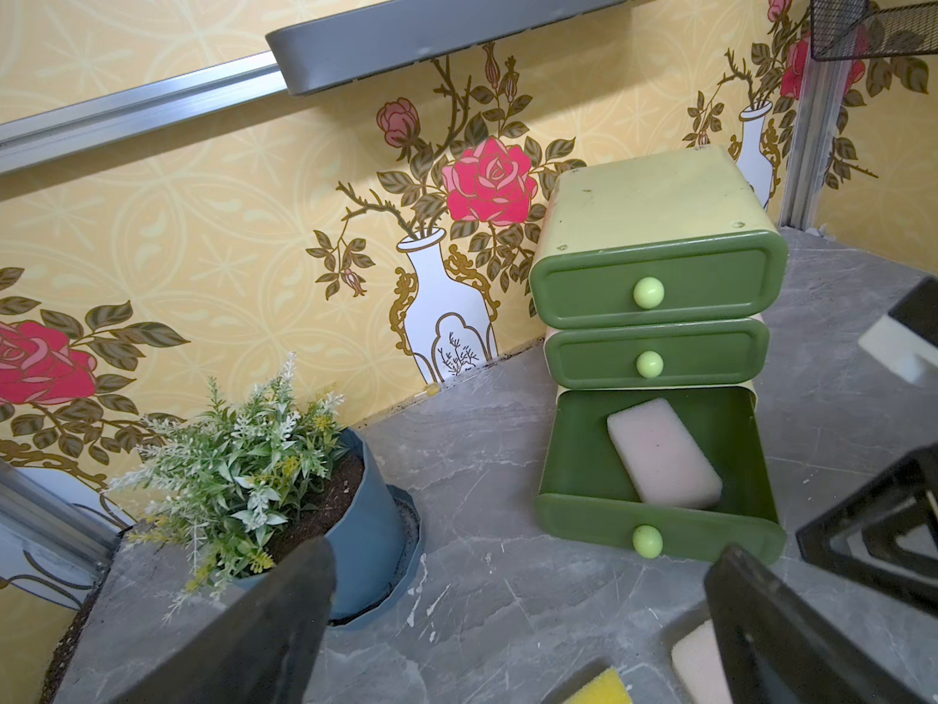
Which way should I push the potted plant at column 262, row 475 to get it farther from the round light green knob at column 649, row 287: right or left, from the camera's view?
Answer:
Left
Which of the round light green knob or the potted plant would a right-to-left scan of the image pass over first?
Answer:
The round light green knob
